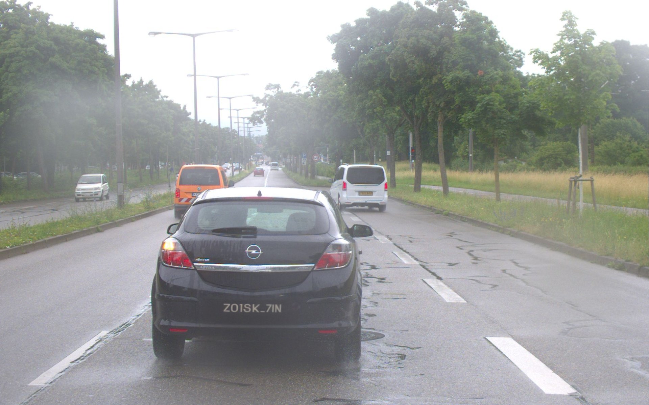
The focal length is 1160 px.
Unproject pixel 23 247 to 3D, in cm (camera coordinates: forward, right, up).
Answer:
(2131, -549, -90)

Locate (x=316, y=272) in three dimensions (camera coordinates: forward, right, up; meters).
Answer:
(8.36, -0.04, -0.53)

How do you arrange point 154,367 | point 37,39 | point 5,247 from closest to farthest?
point 154,367, point 5,247, point 37,39

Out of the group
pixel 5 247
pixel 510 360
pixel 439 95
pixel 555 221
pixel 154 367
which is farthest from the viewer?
pixel 439 95

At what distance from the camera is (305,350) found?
8296 millimetres

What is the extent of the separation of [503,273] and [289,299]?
10378mm

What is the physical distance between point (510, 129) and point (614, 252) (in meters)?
18.2

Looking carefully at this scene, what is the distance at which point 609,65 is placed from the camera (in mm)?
28303

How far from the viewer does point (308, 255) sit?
8402mm

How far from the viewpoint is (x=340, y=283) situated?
328 inches

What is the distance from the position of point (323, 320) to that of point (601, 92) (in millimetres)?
21909

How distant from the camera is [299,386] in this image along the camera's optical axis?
8.32m

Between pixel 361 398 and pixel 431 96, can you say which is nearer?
pixel 361 398

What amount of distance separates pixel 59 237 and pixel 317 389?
1671cm

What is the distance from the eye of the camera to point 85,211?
3223 centimetres

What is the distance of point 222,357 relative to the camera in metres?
8.26

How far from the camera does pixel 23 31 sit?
7948cm

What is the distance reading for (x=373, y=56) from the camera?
6314 centimetres

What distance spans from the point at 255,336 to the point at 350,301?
28.6 inches

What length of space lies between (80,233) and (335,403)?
752 inches

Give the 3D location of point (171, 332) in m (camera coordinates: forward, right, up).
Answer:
(8.35, -1.09, -0.96)

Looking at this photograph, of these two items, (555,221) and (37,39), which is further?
(37,39)

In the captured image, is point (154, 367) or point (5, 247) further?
point (5, 247)
